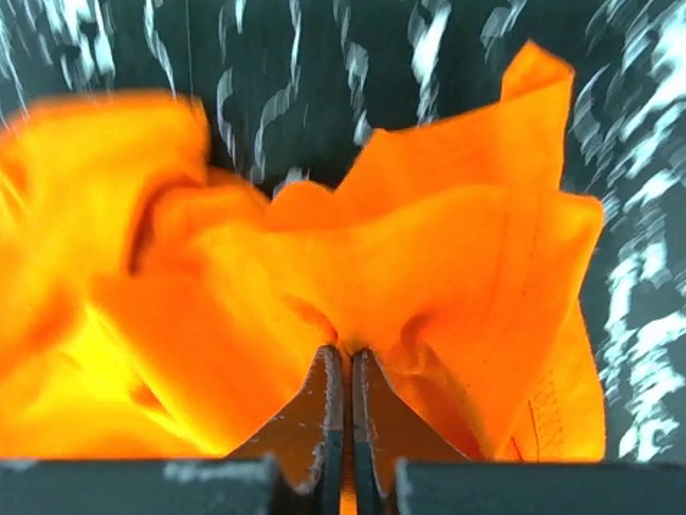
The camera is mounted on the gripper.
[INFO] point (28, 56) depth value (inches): 12.6
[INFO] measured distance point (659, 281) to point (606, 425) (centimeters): 8.7
